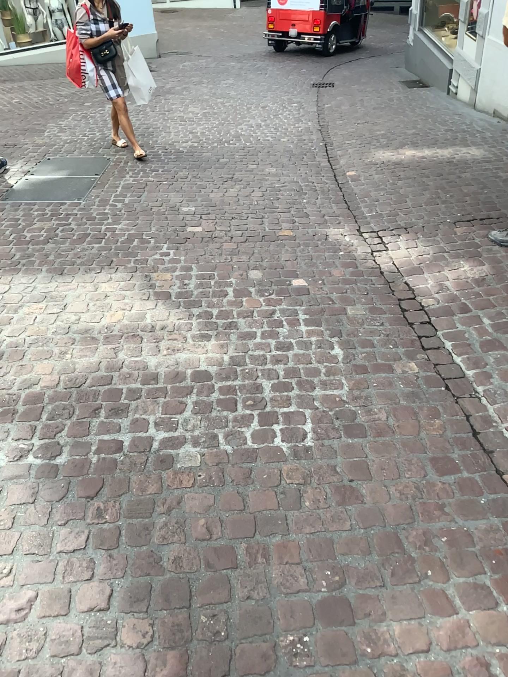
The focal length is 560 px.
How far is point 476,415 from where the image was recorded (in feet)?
7.18

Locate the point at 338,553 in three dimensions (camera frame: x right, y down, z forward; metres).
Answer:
(0.25, 0.65, 1.66)

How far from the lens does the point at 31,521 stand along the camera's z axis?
177 centimetres

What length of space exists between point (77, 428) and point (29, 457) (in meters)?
0.20

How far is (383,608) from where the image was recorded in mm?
1515

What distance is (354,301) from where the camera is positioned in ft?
9.71

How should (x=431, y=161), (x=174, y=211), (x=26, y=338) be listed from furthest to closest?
(x=431, y=161)
(x=174, y=211)
(x=26, y=338)

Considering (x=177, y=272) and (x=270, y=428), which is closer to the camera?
(x=270, y=428)

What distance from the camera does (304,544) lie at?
5.54 feet

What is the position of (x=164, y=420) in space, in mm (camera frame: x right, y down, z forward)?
(-342, 344, 2172)

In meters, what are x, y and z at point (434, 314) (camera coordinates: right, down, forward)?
(0.91, -0.08, 2.82)

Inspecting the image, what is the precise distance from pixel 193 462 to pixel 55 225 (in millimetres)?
2552

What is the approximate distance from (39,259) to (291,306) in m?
1.61

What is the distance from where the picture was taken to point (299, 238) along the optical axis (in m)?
3.69

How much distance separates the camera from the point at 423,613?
1.50m

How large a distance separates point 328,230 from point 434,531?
2.44m

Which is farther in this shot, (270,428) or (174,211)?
(174,211)

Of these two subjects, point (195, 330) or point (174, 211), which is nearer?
point (195, 330)

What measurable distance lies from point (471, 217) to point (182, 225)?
6.48 feet

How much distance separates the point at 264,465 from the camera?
1.98 m

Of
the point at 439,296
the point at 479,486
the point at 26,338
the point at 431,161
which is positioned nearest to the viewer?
the point at 479,486

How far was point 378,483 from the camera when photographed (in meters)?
1.89

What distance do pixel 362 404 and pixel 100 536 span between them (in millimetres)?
1095
